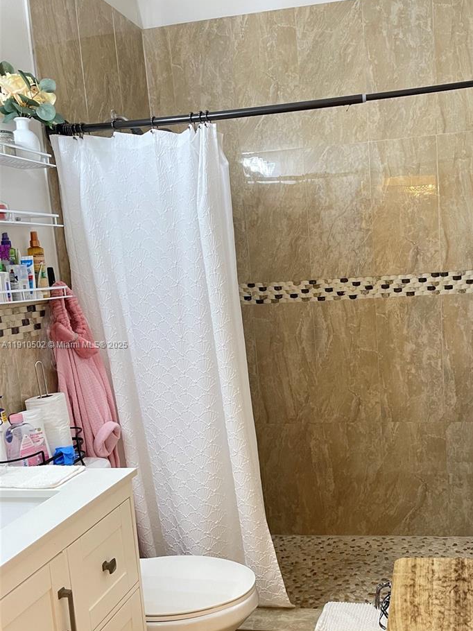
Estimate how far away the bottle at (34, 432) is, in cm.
188.7
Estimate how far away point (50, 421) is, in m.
1.953
